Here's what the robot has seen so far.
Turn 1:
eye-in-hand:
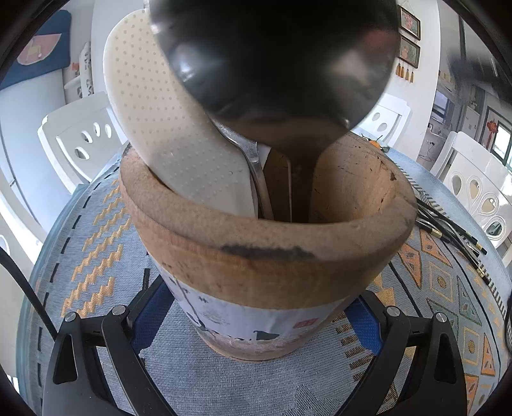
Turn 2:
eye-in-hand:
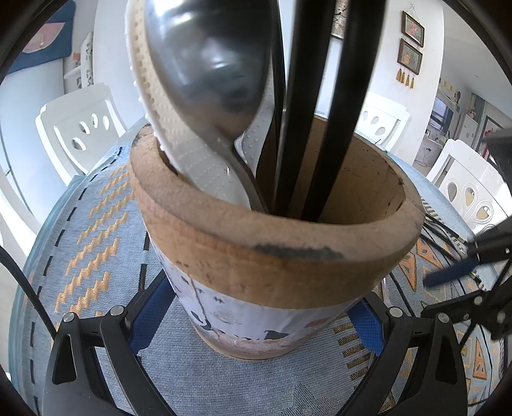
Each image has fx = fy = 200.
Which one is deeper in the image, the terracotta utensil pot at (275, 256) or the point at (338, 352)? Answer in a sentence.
It would be the point at (338, 352).

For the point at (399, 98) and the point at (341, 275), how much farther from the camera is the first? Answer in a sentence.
The point at (399, 98) sits 80.7 cm further back.

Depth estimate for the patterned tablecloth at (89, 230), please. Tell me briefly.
About 15.5 cm from the camera.

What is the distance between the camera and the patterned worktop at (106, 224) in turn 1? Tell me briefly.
18.4 cm, roughly.

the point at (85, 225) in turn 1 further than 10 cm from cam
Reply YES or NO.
YES.

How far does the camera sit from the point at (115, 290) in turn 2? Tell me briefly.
About 11.8 cm.

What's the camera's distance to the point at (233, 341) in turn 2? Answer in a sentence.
I'd say 6.3 cm.

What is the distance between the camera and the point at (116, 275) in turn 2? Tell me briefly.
Approximately 12.8 cm.

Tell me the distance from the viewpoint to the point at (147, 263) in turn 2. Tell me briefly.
Somewhere near 14.3 cm.

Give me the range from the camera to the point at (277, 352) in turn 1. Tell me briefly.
Maybe 8.1 cm.

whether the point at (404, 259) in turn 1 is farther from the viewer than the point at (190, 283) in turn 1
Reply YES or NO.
YES.

